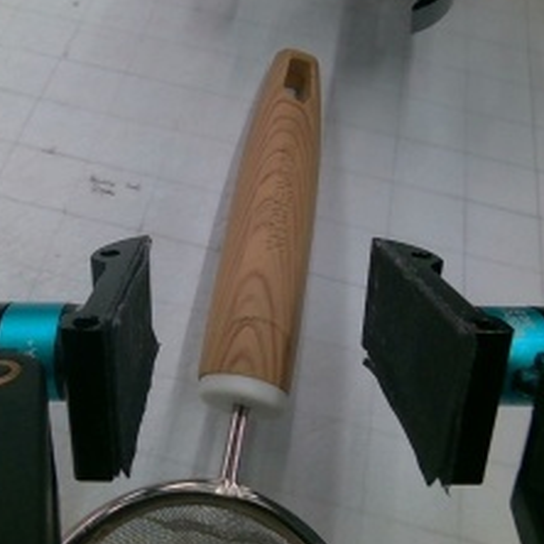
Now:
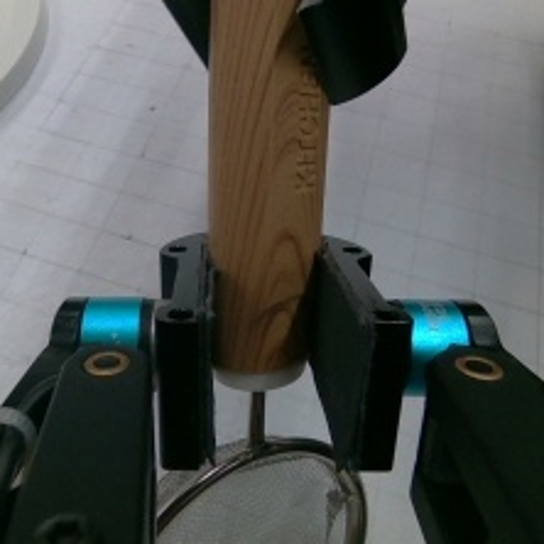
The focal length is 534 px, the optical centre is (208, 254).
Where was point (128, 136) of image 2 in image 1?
[46, 34]
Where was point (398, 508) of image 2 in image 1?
[394, 451]
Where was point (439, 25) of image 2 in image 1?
out of view
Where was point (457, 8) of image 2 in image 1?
out of view
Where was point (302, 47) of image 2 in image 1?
moved
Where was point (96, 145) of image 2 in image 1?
[6, 46]
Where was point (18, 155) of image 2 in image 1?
out of view
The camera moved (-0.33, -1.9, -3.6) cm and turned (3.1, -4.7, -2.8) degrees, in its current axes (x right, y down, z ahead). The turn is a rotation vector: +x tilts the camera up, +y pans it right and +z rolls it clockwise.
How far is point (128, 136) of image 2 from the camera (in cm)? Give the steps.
Match in image 1: (46, 34)
Lens distortion: small
Corrected for the turn = (46, 34) rotated by (-3.1, 4.7, 2.8) degrees = (105, 65)
Shift in y = 65 - 136 = -71 px
Pixels from centre = 65 - 254 = -189 px
Depth = (focal length * move down - pixels from centre * move ahead) / shift = (534 * (-1.9) - (-189) * (-3.6)) / (-71) = (-1014.6 - 680.4) / (-71) = -1695 / (-71) = 23.9 cm
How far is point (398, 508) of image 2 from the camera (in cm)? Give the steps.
Match in image 1: (394, 451)
Lens distortion: small
Corrected for the turn = (394, 451) rotated by (-3.1, 4.7, 2.8) degrees = (438, 502)
Shift in x = 438 - 398 = 40 px
Pixels from centre = 438 - 208 = 230 px
Depth = (focal length * move right - pixels from centre * move ahead) / shift = (534 * (-0.33) - 230 * (-3.6)) / 40 = (-176.22 - (-828)) / 40 = 651.78 / 40 = 16.3 cm
